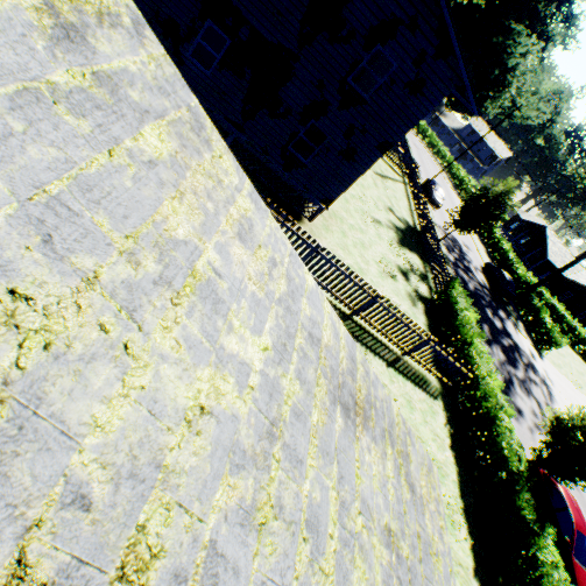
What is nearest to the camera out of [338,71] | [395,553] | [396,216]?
[395,553]

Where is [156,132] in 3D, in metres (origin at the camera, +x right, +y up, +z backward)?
(-0.81, 0.96, -2.19)

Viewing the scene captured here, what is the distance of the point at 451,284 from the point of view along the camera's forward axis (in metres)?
21.7

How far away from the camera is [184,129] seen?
2.46 metres

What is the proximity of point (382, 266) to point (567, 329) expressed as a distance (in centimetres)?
4057

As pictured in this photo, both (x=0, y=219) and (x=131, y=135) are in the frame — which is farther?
(x=131, y=135)

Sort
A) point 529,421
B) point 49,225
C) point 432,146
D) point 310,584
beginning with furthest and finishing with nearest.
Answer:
1. point 432,146
2. point 529,421
3. point 310,584
4. point 49,225

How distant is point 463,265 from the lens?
33036 mm

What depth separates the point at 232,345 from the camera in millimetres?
2211

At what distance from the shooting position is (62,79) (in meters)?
1.70

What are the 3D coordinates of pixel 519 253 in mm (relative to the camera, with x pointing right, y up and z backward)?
(37589, 6687, -59728)

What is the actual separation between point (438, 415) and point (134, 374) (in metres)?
16.0

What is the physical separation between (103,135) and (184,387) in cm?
128

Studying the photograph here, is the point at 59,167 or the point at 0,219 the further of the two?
the point at 59,167

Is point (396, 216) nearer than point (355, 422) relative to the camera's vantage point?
No

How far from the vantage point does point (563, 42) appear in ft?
156

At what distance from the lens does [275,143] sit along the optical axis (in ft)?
49.6

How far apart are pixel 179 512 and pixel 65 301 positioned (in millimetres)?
944

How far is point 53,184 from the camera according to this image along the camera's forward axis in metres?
1.51

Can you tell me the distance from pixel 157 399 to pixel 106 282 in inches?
21.2

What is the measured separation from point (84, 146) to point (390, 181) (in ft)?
111

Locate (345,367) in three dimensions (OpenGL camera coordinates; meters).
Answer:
(0.51, -0.70, -3.62)

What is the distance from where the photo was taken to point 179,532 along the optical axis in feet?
5.15
